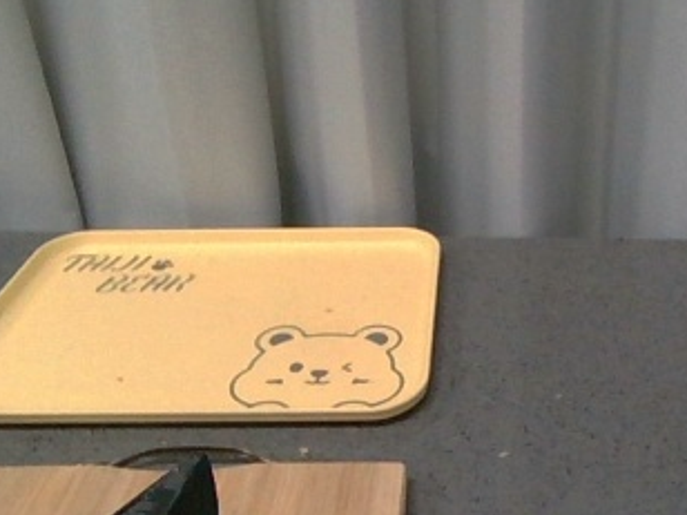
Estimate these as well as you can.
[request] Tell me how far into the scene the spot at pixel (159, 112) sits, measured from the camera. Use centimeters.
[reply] 70.3 centimeters.
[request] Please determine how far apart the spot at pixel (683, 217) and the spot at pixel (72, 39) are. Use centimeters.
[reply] 49.4 centimeters.
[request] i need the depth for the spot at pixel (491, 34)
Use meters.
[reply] 0.660 meters.
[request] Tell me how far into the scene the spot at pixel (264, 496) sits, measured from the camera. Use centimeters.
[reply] 45.3 centimeters.
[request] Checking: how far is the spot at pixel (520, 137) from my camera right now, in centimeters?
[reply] 68.1 centimeters.
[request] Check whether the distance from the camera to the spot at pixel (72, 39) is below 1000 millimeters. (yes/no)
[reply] Yes.
